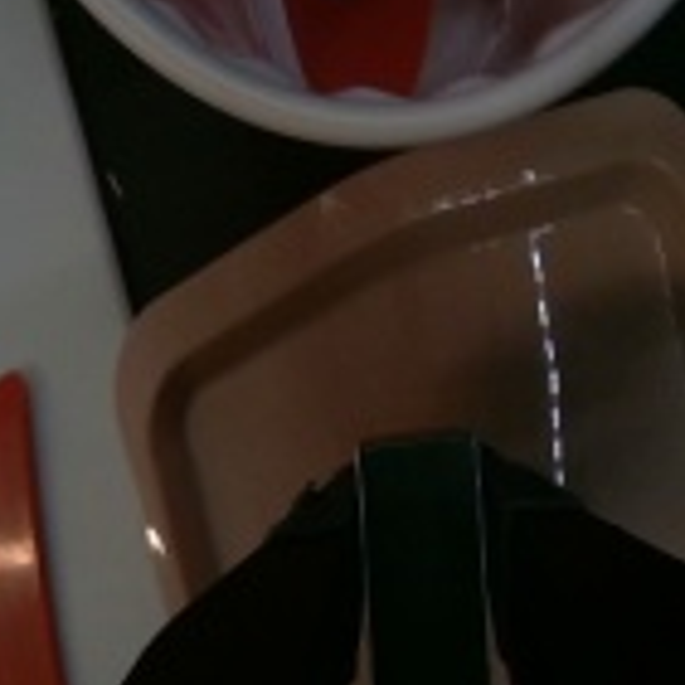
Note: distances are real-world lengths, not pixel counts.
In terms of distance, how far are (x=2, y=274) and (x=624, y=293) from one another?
0.502 feet

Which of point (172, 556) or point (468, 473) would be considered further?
point (172, 556)

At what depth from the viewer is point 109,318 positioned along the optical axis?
191 millimetres

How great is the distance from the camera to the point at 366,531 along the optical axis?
0.373 feet

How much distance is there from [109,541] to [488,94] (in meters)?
0.145

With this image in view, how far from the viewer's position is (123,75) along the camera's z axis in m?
0.191

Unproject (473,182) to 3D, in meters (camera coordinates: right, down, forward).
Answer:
(0.031, -0.028, 0.178)

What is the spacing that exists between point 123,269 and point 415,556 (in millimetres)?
110

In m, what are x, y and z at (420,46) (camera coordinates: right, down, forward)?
(0.017, -0.047, 0.165)

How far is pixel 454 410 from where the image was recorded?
18.6 cm

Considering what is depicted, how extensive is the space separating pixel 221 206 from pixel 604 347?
0.320 ft

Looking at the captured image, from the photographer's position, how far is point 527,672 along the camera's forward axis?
11.0 centimetres

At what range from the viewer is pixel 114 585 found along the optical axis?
0.628 ft

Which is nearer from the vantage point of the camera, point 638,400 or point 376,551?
point 376,551

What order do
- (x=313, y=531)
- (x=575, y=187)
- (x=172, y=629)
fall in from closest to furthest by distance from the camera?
(x=172, y=629), (x=313, y=531), (x=575, y=187)

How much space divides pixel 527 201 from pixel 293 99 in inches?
4.37

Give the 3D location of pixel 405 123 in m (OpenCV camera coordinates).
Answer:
(0.007, -0.017, 0.080)

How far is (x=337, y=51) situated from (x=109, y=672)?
0.126 m

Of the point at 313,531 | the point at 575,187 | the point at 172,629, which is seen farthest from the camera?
the point at 575,187

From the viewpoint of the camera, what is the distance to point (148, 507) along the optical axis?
0.184m

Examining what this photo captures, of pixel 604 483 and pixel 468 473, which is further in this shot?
pixel 604 483

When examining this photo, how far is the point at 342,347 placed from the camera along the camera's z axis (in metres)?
0.188

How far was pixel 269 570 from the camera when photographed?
10.0 centimetres
